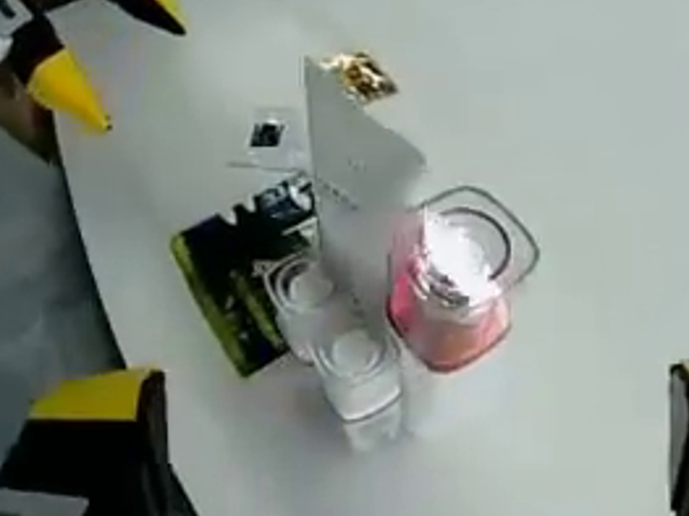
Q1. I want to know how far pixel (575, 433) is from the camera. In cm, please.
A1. approximately 27.6 cm

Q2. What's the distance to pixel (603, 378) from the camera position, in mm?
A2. approximately 291 mm

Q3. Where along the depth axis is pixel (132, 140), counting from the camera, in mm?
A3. approximately 413 mm

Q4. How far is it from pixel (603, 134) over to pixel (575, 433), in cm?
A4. approximately 24.0 cm

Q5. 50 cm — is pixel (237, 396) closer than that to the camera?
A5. yes

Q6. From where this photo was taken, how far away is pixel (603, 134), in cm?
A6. approximately 39.2 cm

